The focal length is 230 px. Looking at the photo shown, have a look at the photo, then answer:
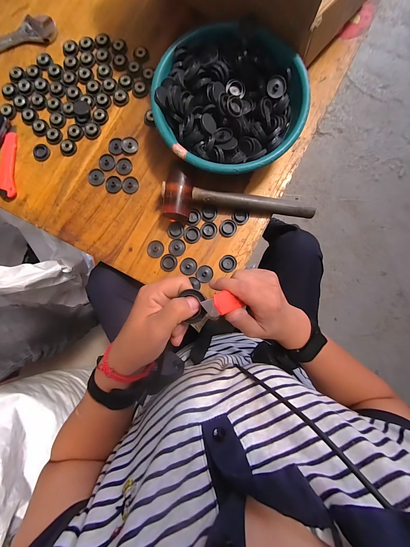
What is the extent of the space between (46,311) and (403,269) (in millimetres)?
1293

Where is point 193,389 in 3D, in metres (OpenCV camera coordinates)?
(-0.013, 0.131, 0.264)

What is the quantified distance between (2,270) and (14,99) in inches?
14.67

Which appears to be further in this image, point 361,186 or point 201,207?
point 361,186

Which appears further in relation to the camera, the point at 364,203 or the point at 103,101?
the point at 364,203

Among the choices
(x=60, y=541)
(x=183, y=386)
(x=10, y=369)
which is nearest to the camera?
(x=60, y=541)

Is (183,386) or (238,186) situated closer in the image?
(183,386)

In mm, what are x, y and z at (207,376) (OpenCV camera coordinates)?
(4, 127, 289)

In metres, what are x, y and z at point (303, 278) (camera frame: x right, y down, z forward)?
(0.206, 0.011, 0.492)

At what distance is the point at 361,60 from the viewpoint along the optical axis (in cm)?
109.4

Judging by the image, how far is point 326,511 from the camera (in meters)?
0.162

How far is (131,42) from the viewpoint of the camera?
1.645ft

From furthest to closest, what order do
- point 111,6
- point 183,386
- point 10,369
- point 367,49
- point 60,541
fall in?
point 367,49 → point 111,6 → point 10,369 → point 183,386 → point 60,541

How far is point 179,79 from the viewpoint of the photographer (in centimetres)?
39.7

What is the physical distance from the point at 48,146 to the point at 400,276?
4.269 feet

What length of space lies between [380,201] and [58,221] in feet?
3.998

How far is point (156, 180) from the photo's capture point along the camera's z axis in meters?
0.483

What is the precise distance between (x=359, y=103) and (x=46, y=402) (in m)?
1.646

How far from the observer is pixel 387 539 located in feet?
0.456

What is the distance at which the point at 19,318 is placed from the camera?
45.1 centimetres

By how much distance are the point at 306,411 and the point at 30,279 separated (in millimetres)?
622

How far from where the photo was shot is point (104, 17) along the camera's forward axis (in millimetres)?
508

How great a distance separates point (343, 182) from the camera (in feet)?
3.401
